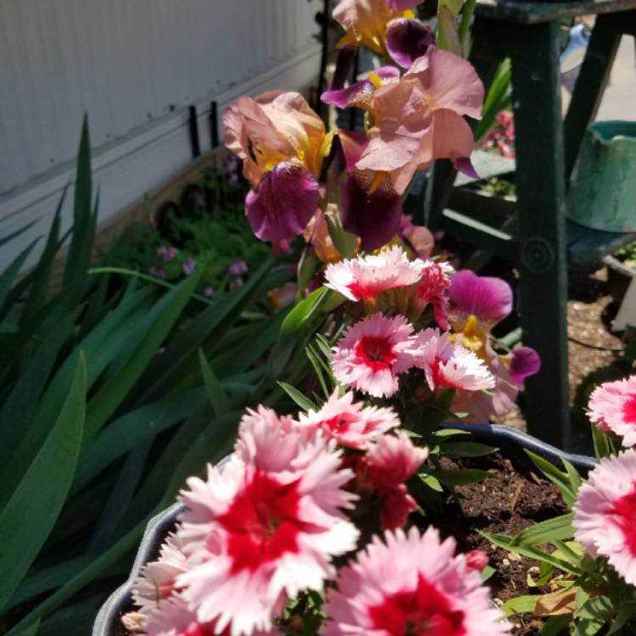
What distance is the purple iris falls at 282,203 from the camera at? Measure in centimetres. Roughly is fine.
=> 61 cm
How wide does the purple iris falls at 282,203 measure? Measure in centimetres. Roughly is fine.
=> 5 cm
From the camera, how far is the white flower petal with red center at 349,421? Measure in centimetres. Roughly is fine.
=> 47 cm
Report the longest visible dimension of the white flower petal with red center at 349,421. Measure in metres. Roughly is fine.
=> 0.04 m
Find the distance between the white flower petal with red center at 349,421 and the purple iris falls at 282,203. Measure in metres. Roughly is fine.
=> 0.18 m
